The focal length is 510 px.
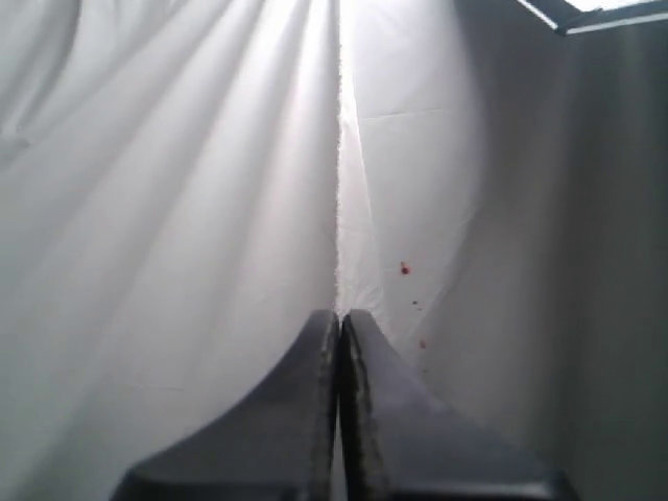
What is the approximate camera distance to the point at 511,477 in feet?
0.177

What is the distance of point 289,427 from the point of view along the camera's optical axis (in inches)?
2.67

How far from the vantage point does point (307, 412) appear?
7.3cm

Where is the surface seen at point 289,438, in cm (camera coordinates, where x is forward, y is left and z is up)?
(6.4, 0.5, -2.6)

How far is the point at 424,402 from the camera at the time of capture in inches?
3.04

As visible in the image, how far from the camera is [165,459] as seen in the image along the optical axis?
0.057m

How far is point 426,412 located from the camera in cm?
7.3

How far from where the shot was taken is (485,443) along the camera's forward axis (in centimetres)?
6.5

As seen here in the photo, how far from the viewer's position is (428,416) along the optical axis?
0.235 feet

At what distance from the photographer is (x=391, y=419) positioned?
0.071m

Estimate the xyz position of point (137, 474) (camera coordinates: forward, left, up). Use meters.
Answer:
(0.053, 0.020, -0.025)

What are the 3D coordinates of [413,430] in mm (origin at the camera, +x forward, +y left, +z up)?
(67, -11, -26)

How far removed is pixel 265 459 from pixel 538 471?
3.0 cm
